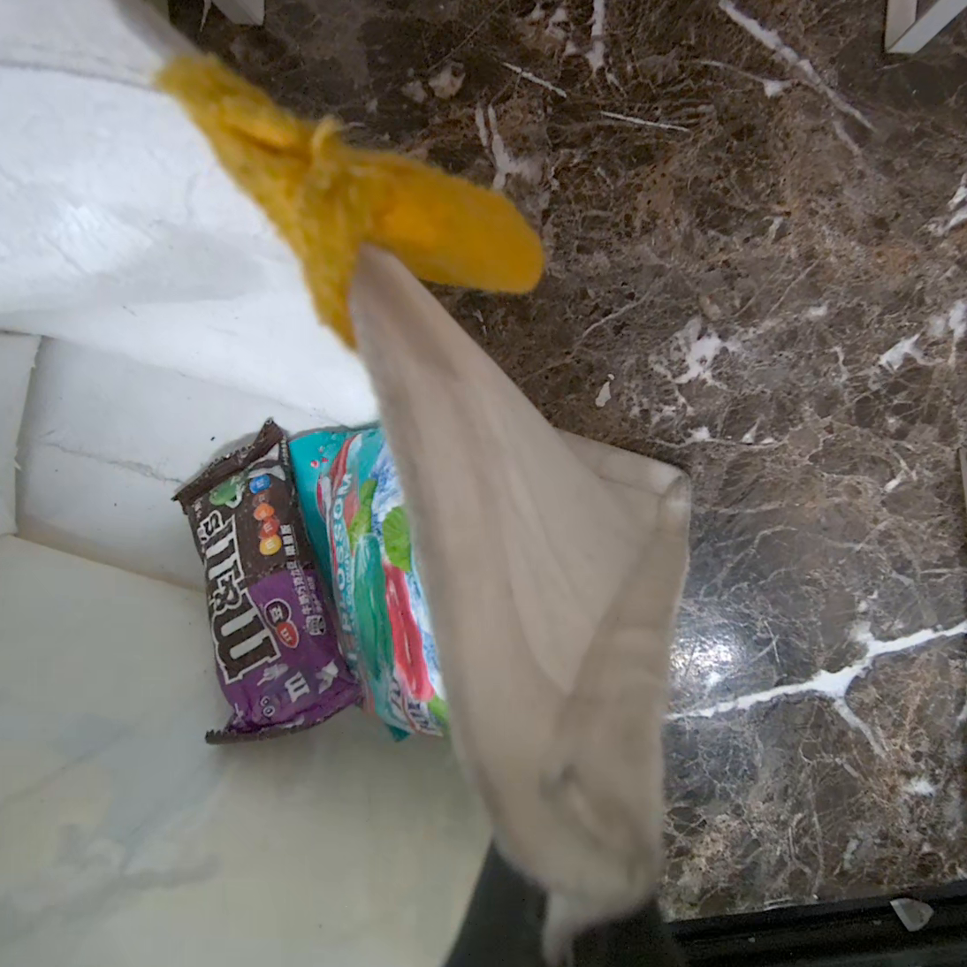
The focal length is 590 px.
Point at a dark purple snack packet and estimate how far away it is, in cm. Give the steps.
Location: (284, 673)
Edges: (210, 464), (288, 731)
Size in the image = sqrt((288 - 210)**2 + (731 - 464)**2) = 278 px
Physical size ~ 11.9 cm
Depth = focal length * physical size / size in the image = 590 * 11.9 / 278 = 25.3 cm
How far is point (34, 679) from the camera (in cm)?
22.2
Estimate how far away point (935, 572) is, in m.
0.283
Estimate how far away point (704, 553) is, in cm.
28.4
